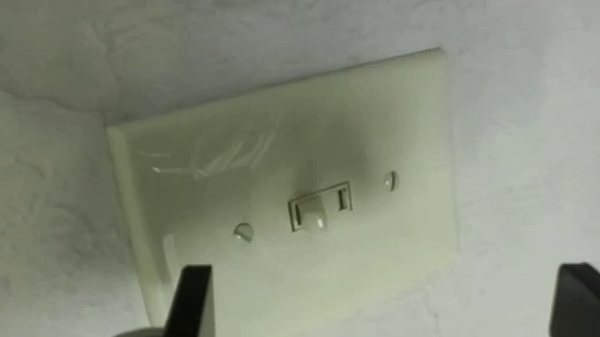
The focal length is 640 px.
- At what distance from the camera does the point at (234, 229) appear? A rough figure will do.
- 19cm or so.
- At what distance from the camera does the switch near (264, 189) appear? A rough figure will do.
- 20cm or so.
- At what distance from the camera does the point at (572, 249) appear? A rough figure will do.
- 30cm or so.
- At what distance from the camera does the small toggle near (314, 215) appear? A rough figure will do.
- 21cm or so.
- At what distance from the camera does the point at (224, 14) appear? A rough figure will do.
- 18cm or so.
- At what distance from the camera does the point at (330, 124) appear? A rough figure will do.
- 21cm or so.
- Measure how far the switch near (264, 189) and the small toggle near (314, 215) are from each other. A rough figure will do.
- 2cm or so.
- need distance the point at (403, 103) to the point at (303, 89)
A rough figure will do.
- About 4cm apart.
